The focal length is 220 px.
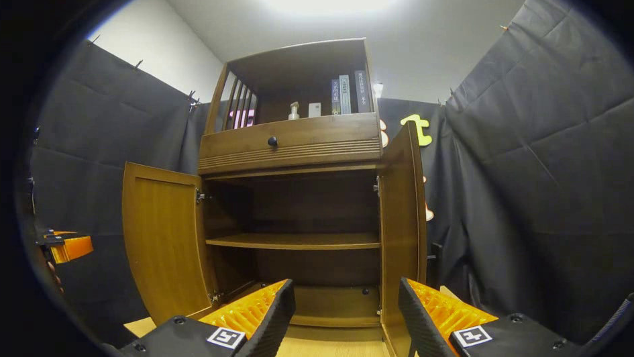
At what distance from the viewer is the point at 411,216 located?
0.262 meters

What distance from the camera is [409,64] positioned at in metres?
1.602

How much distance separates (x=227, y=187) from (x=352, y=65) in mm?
744

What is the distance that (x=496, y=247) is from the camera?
69.9cm

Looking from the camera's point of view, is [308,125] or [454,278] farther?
[454,278]

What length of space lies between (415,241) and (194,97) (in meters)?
1.800

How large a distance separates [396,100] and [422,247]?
1.502 m

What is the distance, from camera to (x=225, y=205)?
28.98 inches

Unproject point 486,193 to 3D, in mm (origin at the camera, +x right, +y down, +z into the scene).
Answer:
(842, 73, 838)

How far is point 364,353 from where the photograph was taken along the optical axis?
380 millimetres

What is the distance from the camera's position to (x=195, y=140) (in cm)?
130.2

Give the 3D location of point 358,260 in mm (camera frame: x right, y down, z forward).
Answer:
(173, 403, 857)

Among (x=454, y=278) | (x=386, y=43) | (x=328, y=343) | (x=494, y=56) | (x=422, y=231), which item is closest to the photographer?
(x=422, y=231)

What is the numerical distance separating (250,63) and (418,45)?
1484 millimetres

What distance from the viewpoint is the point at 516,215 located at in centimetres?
60.0

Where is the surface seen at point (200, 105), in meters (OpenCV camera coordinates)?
(-0.852, -0.604, 1.317)

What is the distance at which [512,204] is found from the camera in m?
0.630

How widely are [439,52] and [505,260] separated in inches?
74.30

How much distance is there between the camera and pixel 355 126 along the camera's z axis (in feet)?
1.799

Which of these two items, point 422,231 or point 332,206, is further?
point 332,206

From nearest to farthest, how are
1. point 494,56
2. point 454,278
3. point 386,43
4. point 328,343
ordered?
point 328,343 < point 494,56 < point 454,278 < point 386,43

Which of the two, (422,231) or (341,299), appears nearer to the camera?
(422,231)

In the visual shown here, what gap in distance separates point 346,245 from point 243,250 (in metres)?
0.528
